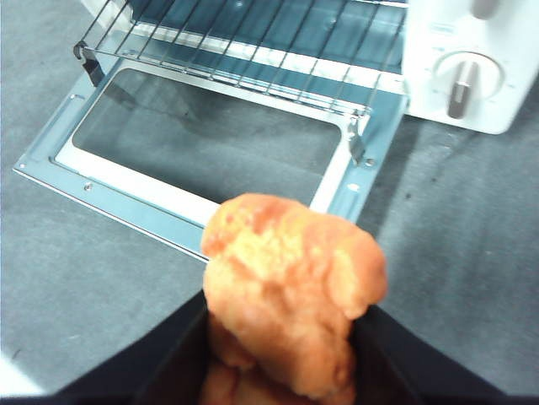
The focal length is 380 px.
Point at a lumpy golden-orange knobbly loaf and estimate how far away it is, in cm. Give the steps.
Position in the image: (295, 272)
Endpoints: (262, 371), (310, 210)
Apparent size = √((310 − 262)² + (371 − 210)²) = 168 px
True size ≈ 4.2 cm
Distance = focal length × true size ÷ apparent size = 380 × 4.2 ÷ 168 = 9.5 cm
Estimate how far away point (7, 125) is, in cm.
41.3
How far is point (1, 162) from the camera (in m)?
0.393
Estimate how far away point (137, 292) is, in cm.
30.4
